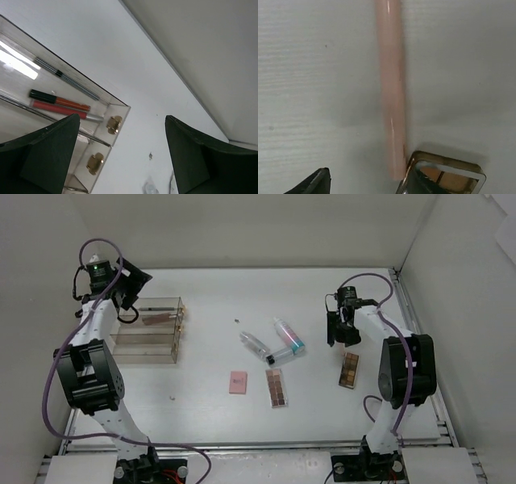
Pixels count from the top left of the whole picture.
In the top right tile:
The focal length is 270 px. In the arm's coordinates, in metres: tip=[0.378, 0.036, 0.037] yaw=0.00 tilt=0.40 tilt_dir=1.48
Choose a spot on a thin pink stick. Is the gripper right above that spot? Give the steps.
Thin pink stick: pixel (391, 75)
Where the gripper would land: (366, 146)
Gap right in the picture ≈ 0.015 m
Gap up in the picture ≈ 0.047 m
Picture right, in the arm's axes = (cos(yaw), sin(yaw)) = (cos(0.00), sin(0.00)) = (1.000, 0.000)
Picture up, in the arm's axes = (-sin(yaw), cos(yaw)) = (0.000, 1.000)
Move = gap right · picture right + gap up · picture up = 0.015 · (1.000, 0.000) + 0.047 · (0.000, 1.000) = (0.015, 0.047) m
New position = tip + move = (0.378, 0.036) + (0.015, 0.047) = (0.393, 0.083) m
Distance to move = √(0.015² + 0.047²) = 0.049 m
Lined up (within 0.02 m)? 0.049 ≥ 0.02, so no
